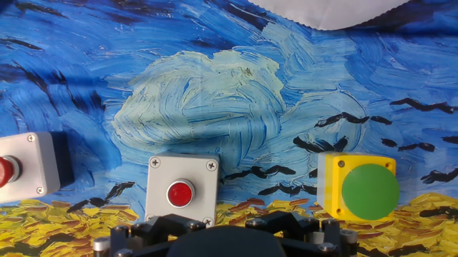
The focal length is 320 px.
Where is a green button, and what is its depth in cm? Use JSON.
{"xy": [371, 185], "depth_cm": 34.1}
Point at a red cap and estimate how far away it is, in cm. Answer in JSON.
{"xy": [7, 171], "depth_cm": 32.6}
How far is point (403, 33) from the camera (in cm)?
42.7
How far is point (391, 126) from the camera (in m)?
0.427
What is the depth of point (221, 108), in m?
0.422
